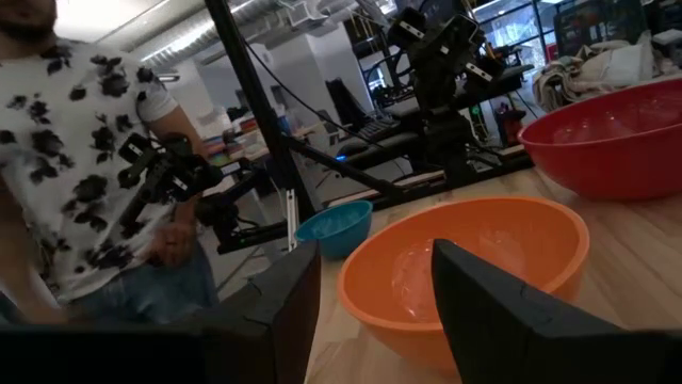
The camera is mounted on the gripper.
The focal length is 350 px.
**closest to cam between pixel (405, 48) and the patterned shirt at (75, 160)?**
Pixel (405, 48)

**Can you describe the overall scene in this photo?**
Three colourful bowls sit on a light wooden table, with the dark jaws of a gripper in the foreground. A person in a white shirt with a dark floral print stands at the left. Behind the table are black frames, robotic equipment and a cluttered indoor workspace with exposed ducts on the ceiling.

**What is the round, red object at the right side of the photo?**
A red bowl

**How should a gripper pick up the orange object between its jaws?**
Pinch its rim with one jaw inside and one outside, then lift it slowly while keeping it level.

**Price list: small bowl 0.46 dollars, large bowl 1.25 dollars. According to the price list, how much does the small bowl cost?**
0.46 dollars

